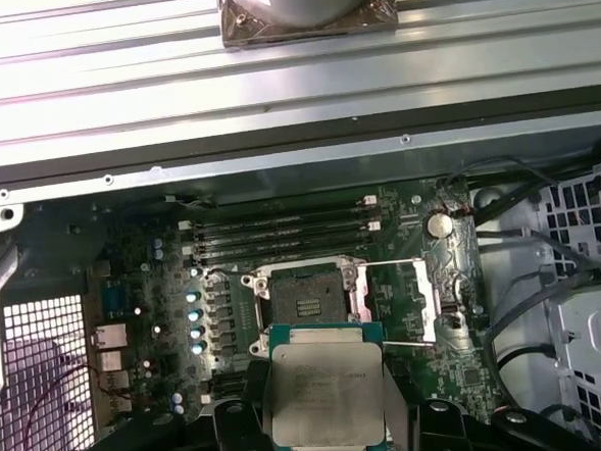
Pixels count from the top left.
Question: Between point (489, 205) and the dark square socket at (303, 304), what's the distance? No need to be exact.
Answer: approx. 18 cm

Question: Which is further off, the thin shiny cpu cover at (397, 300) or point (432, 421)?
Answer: the thin shiny cpu cover at (397, 300)

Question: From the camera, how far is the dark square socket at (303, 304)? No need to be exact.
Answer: approx. 32 cm

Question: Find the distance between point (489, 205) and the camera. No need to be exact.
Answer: approx. 34 cm

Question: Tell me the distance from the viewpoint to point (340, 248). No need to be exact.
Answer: approx. 33 cm

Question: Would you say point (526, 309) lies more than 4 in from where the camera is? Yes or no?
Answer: yes

